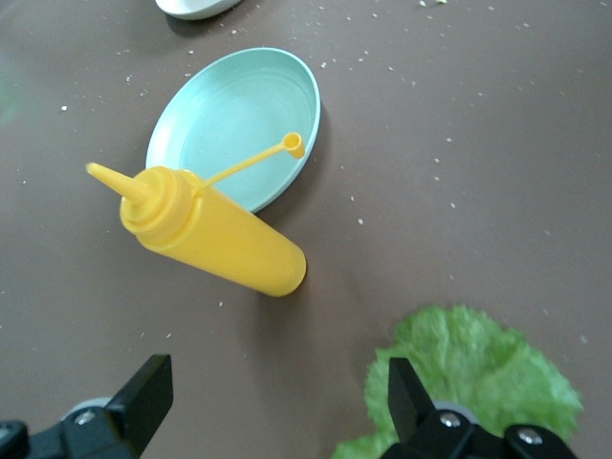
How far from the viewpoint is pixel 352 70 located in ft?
1.176

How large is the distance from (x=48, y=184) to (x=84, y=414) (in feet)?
1.650

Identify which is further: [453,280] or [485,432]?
[453,280]

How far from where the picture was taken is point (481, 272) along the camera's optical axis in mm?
254

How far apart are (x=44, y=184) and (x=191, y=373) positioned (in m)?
0.374

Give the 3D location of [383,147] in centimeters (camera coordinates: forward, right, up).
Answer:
(31.6, 6.4, 7.1)

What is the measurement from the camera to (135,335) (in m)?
0.353

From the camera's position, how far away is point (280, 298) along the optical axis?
307mm

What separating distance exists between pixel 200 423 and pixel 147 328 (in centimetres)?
10.5

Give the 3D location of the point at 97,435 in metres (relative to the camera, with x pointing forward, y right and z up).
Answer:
(0.098, -0.057, -0.055)

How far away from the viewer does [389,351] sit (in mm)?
252

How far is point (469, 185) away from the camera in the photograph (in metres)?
0.277

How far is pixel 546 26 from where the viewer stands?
29.6 centimetres

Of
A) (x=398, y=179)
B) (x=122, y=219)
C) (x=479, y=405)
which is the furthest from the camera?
(x=398, y=179)

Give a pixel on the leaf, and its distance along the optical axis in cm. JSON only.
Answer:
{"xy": [478, 372], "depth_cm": 22.9}

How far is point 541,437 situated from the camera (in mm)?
94

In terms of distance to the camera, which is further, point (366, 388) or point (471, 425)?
point (366, 388)

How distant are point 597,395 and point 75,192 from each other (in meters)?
0.551
